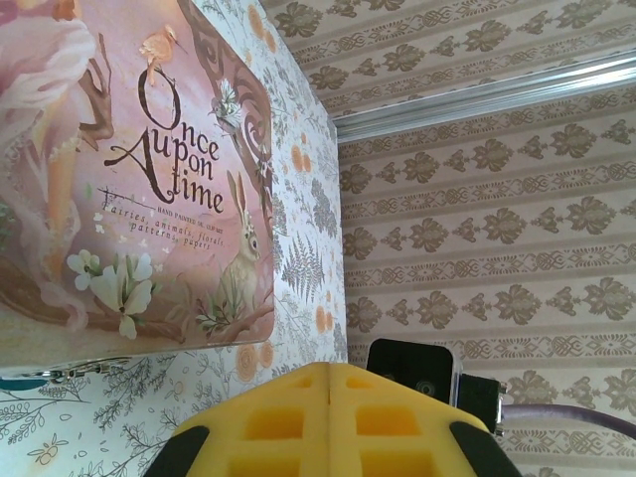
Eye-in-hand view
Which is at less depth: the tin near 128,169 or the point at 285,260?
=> The tin near 128,169 is in front.
